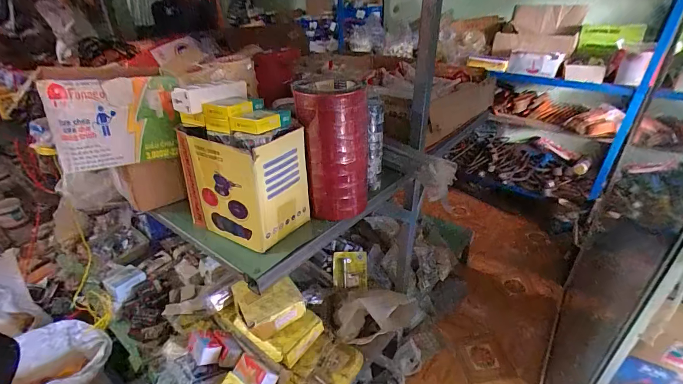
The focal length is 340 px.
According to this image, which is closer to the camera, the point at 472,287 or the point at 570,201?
the point at 472,287

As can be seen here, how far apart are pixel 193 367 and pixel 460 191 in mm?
1594

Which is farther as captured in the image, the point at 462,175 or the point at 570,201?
the point at 462,175

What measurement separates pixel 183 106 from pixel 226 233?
20.7 cm

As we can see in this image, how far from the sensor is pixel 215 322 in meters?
1.000

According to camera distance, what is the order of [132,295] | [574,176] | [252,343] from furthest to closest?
1. [574,176]
2. [132,295]
3. [252,343]

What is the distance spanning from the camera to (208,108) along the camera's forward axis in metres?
0.489

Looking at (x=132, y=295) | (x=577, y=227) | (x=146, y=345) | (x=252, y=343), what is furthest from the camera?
(x=577, y=227)

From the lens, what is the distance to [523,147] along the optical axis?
6.094ft

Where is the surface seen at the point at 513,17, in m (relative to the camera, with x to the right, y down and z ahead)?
(0.805, -0.816, 1.583)

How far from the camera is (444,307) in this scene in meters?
1.302

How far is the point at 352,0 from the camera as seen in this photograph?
1919 mm

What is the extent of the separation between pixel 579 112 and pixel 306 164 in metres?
1.555

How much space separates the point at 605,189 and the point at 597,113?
34.1cm

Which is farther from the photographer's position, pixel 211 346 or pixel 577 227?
pixel 577 227

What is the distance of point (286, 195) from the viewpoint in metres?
0.538

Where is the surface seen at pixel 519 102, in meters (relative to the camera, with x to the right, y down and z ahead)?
(0.855, -0.429, 1.631)

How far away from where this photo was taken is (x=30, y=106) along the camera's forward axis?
98.1cm

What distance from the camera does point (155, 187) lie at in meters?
0.627

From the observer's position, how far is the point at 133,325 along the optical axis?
1.034m

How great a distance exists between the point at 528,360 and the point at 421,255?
0.499m

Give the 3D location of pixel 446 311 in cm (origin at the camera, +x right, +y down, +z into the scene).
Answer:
(40.1, 45.5, 129.3)

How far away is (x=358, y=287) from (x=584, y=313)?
2.958 feet
